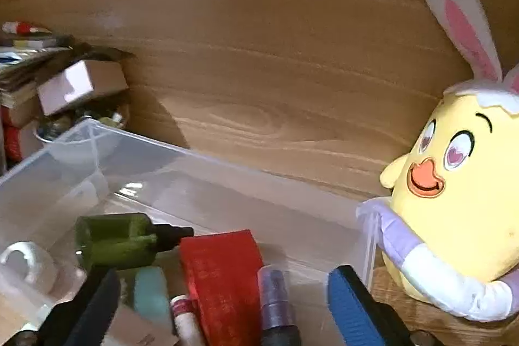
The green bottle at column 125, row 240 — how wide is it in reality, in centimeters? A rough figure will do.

Maybe 4 cm.

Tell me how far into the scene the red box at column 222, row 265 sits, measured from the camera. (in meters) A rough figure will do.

About 0.23 m.

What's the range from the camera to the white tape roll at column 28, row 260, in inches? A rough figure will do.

The white tape roll at column 28, row 260 sits about 8 in away.

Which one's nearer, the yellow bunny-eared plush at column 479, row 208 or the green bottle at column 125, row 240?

The yellow bunny-eared plush is closer to the camera.

